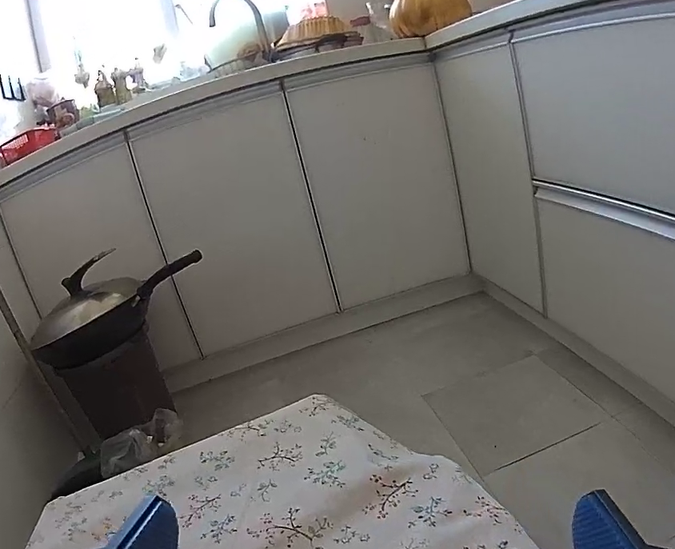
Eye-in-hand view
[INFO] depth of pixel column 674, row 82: 517 mm
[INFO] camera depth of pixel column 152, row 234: 1205 mm
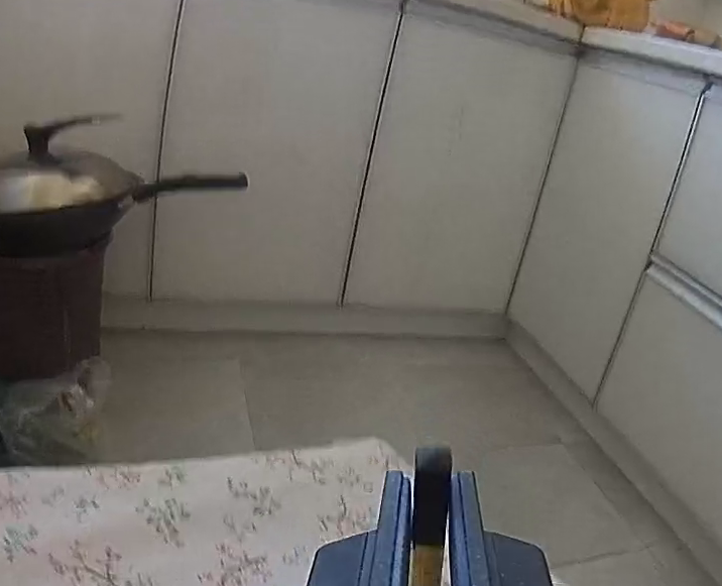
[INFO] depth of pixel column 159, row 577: 422 mm
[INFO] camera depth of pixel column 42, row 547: 415 mm
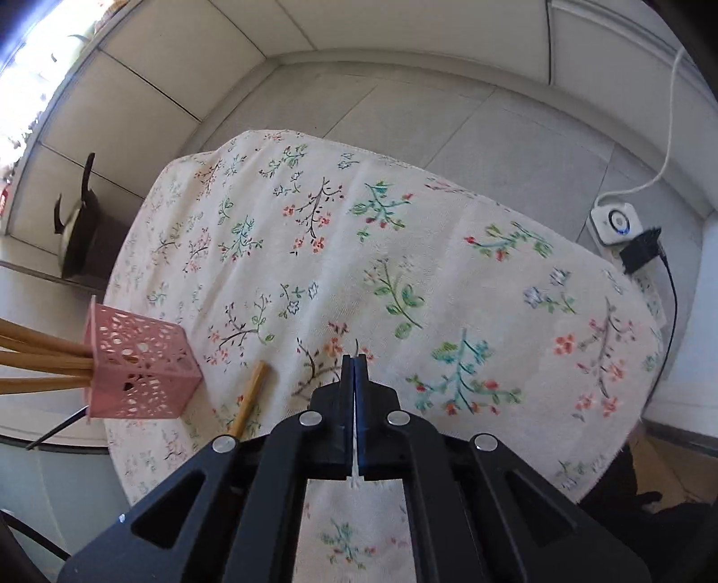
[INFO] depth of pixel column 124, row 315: 178 mm
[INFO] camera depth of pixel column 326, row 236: 181 mm
